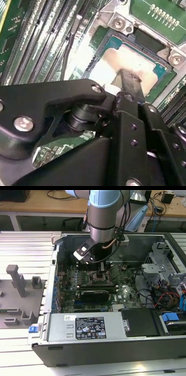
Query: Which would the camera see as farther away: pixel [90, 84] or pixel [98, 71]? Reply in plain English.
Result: For pixel [90, 84] versus pixel [98, 71], the deeper object is pixel [98, 71].
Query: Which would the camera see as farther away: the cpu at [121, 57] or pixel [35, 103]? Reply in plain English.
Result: For the cpu at [121, 57] versus pixel [35, 103], the deeper object is the cpu at [121, 57].
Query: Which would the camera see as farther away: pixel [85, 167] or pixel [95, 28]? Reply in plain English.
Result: For pixel [85, 167] versus pixel [95, 28], the deeper object is pixel [95, 28].
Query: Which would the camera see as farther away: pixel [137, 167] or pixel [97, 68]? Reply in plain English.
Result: For pixel [137, 167] versus pixel [97, 68], the deeper object is pixel [97, 68].
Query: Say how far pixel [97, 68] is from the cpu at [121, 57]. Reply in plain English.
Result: Taking depth into account, pixel [97, 68] and the cpu at [121, 57] are 0.018m apart.
